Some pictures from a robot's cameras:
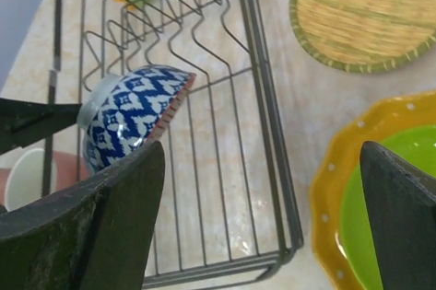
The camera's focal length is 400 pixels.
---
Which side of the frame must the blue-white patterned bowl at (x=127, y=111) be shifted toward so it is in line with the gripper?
right
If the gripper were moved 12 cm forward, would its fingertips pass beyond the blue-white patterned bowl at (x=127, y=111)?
yes
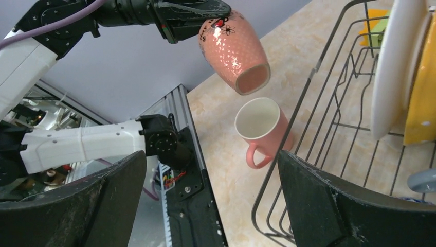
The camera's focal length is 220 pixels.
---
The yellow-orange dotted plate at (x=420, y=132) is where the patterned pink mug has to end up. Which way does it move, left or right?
right
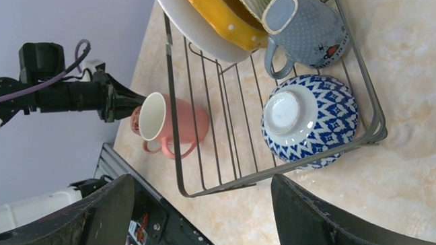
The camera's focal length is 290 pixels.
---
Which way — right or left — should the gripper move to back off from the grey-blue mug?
left
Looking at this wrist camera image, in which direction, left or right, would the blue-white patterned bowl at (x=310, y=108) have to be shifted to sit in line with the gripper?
left
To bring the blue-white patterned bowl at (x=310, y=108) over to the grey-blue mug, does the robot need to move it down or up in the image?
up
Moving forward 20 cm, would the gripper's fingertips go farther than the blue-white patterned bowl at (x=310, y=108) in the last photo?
yes
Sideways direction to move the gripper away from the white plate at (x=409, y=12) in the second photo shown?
left
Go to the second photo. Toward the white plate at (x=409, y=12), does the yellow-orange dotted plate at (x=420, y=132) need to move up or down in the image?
up
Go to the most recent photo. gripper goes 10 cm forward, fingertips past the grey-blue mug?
no
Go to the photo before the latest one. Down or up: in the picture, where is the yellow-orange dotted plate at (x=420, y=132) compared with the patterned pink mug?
down
